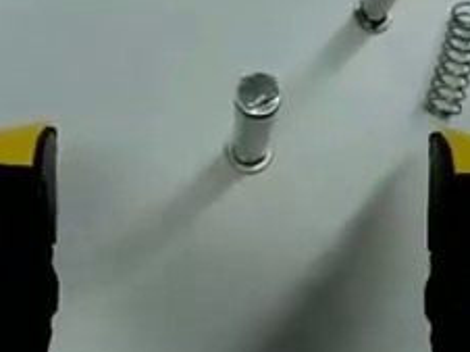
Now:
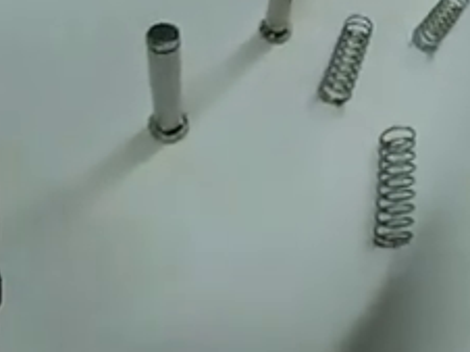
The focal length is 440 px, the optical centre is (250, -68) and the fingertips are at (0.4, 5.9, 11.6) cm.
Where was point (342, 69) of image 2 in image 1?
[451, 73]
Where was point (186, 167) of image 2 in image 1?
[272, 202]
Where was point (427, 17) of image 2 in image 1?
out of view
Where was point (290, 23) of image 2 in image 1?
[390, 9]
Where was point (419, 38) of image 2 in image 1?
out of view
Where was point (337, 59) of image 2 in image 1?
[446, 59]
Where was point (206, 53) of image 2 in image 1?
[294, 48]
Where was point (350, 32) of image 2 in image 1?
[460, 23]
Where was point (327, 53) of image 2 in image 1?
[432, 46]
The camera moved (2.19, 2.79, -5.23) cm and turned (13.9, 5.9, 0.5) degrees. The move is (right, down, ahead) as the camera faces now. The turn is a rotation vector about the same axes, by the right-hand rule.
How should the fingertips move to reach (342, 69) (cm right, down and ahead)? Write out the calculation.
Match in image 1: (451, 73)
Lens distortion: noticeable, but triangulation still works here
Corrected for the turn = (451, 73) rotated by (-13.9, -5.9, -0.5) degrees = (419, 192)
Disparity in y = 192 - 69 = 123 px
Pixels from centre = 192 - (-68) = 260 px
Depth = (focal length * move down - pixels from centre * move ahead) / disparity = (440 * 2.79 - 260 * (-5.23)) / 123 = (1227.6 - (-1359.8)) / 123 = 2587.4 / 123 = 21.0 cm
Right of the camera ≈ 4.6 cm
Down from the camera ≈ 6.9 cm
Offset = (right, down, depth) - fingertips = (4.6, 6.9, 21.0) - (0.4, 5.9, 11.6) = (4.2, 1.0, 9.4) cm
Between the fingers? no
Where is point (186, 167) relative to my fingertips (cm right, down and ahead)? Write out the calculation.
Match in image 1: (272, 202)
Lens distortion: noticeable, but triangulation still works here
Corrected for the turn = (272, 202) rotated by (-13.9, -5.9, -0.5) degrees = (230, 379)
Disparity in y = 379 - 167 = 212 px
Pixels from centre = 379 - (-68) = 447 px
Depth = (focal length * move down - pixels from centre * move ahead) / disparity = (440 * 2.79 - 447 * (-5.23)) / 212 = (1227.6 - (-2337.81)) / 212 = 3565.41 / 212 = 16.8 cm
Right of the camera ≈ -2.8 cm
Down from the camera ≈ 10.0 cm
Offset = (right, down, depth) - fingertips = (-2.8, 10.0, 16.8) - (0.4, 5.9, 11.6) = (-3.2, 4.1, 5.2) cm
Between the fingers? no
